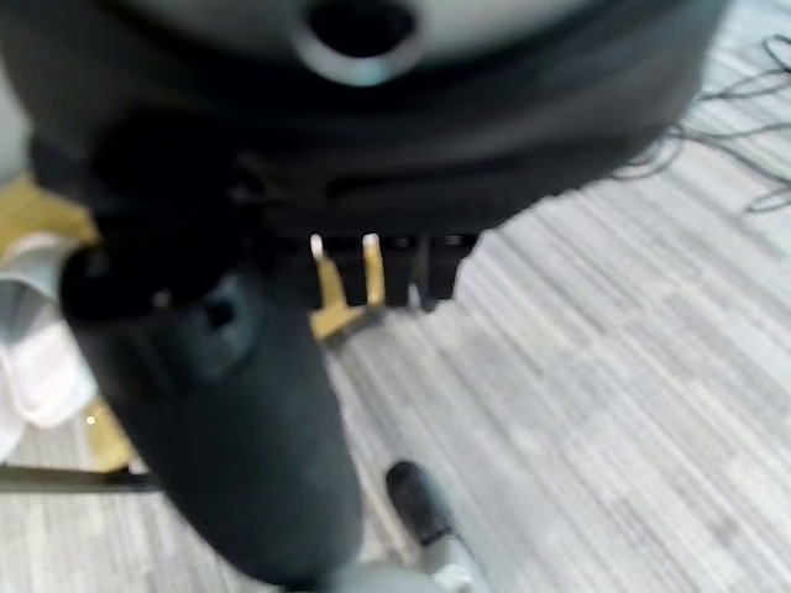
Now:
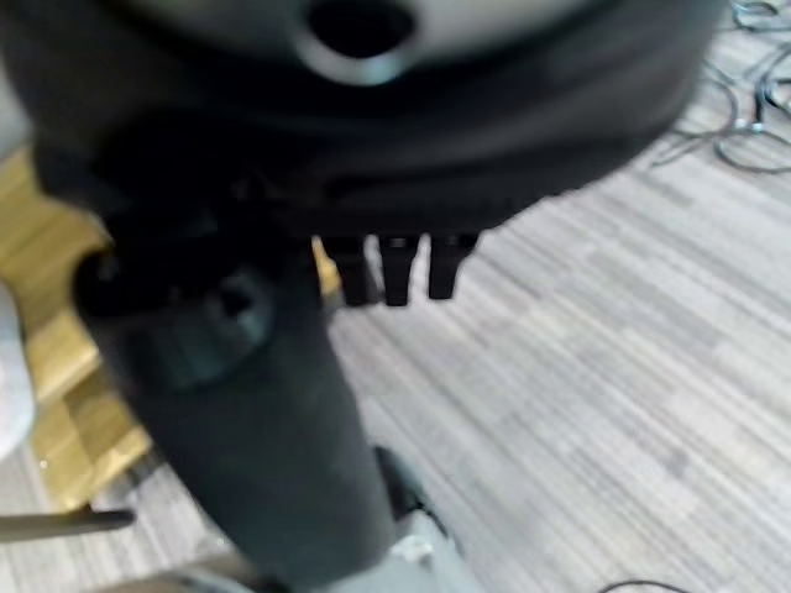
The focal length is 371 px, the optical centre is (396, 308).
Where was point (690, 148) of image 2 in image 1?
[788, 195]
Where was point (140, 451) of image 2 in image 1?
hidden
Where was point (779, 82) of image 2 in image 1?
out of view
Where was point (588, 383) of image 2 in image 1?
[644, 431]
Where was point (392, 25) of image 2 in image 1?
on the gripper
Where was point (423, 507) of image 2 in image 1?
[452, 531]
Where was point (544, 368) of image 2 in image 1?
[597, 407]
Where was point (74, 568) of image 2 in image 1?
[103, 522]
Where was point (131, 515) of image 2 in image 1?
hidden
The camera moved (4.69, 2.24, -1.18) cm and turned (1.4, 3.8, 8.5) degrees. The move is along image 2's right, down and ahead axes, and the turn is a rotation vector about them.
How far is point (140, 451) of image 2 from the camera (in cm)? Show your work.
In image 1: hidden, so can't triangulate
Depth by eye ≈ 52.2 cm
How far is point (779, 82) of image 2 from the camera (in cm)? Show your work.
In image 1: out of view, so can't triangulate
Depth by eye ≈ 64.3 cm
